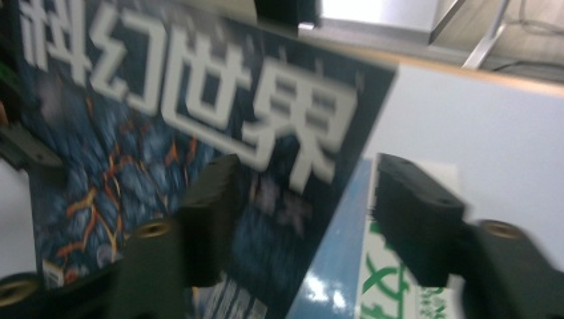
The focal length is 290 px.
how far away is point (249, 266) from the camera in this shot 136 mm
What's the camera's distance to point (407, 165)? 93 mm
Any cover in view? yes
